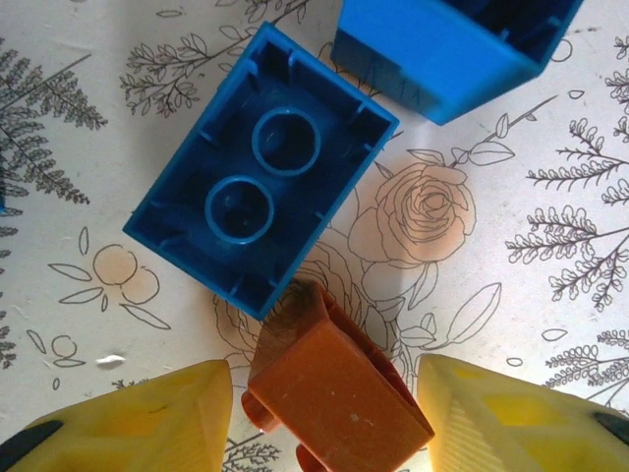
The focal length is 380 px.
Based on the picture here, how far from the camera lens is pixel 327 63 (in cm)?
9.4

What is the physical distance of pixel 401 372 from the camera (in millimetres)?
101

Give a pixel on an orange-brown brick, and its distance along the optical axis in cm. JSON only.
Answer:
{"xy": [339, 383], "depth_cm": 6.8}

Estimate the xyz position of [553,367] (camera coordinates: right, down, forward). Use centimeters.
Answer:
(6.5, 3.6, 10.4)

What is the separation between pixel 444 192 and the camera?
0.10 meters

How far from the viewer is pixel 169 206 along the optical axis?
80mm

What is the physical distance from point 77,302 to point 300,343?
64 millimetres

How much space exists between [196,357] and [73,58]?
0.257 ft

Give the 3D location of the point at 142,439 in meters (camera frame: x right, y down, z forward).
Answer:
(-0.028, 0.032, 0.060)

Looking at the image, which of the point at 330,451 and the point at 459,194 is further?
the point at 459,194

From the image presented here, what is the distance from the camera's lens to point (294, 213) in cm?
8.2

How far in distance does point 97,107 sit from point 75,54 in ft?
0.04

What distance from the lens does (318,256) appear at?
0.320ft

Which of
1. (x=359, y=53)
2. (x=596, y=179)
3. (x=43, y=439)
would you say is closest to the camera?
(x=43, y=439)

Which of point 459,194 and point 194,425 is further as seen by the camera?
point 459,194

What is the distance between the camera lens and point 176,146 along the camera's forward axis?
9.3 centimetres

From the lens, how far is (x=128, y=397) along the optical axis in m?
0.07
